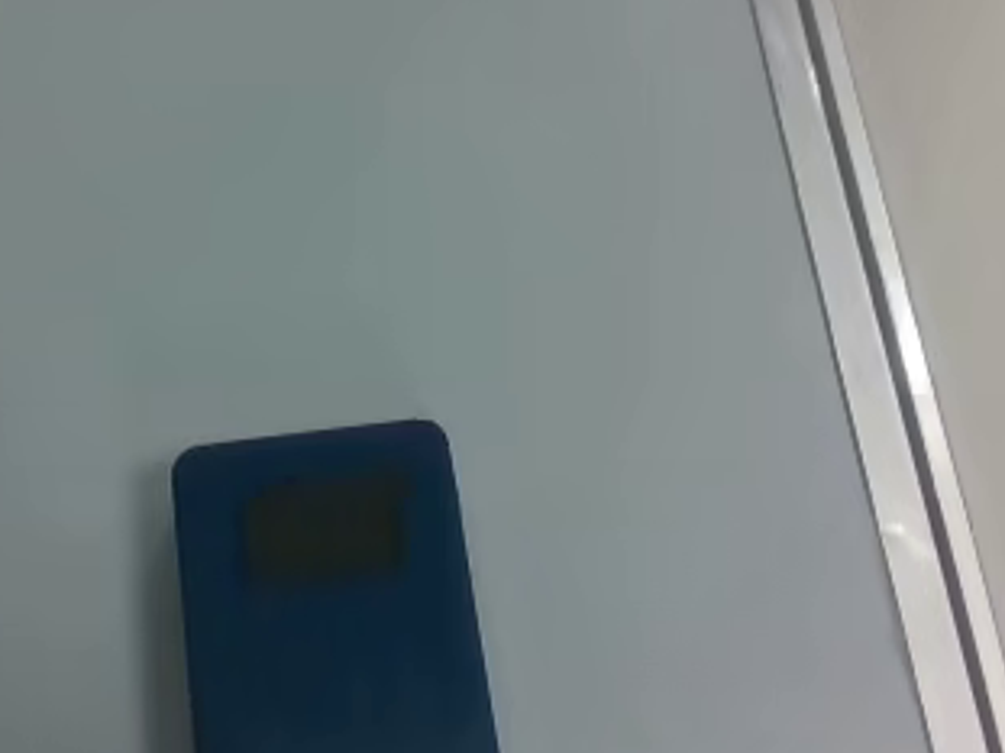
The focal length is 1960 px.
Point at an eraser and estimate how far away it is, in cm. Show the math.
Position in the image: (347, 706)
Edge pixels: (194, 740), (494, 715)
Size in pixels = √((494 − 194)² + (740 − 715)²) = 301 px
True size ≈ 5.3 cm
Depth = focal length × true size ÷ size in pixels = 1960 × 5.3 ÷ 301 = 34.5 cm
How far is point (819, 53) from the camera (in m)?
0.443
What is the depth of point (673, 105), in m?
0.439
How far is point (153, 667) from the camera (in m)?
0.390
